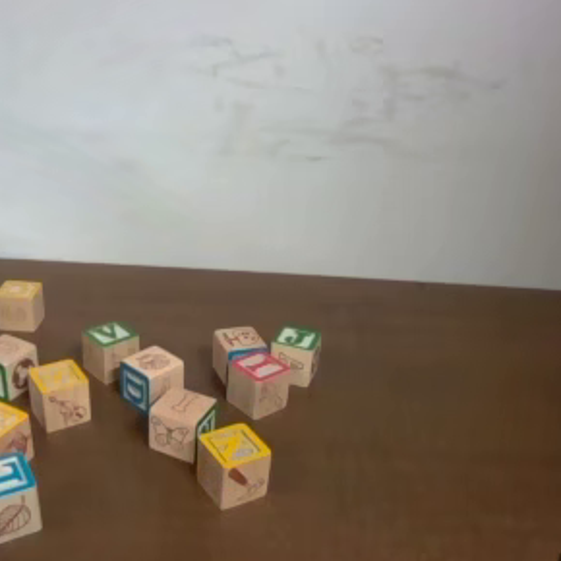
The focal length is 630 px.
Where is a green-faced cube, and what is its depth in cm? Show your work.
Location: (298, 343)
Edges: (272, 351), (317, 360)
Span in the image = √((317 - 272)² + (360 - 351)²) = 46 px
Actual span ≈ 3.2 cm
Distance from the camera = focal length × actual span / span in the image = 630 × 3.2 / 46 = 43.8 cm
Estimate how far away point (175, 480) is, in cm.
35.8
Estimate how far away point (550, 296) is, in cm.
60.2
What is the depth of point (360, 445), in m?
0.39
